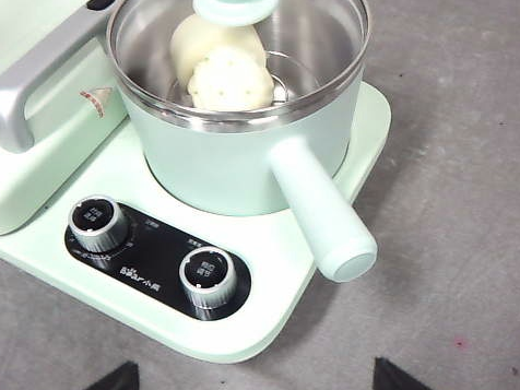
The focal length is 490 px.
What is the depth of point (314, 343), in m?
0.345
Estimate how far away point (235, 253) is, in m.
0.321
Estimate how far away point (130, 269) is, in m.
0.317
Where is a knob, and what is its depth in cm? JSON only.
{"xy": [207, 270], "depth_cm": 29.3}
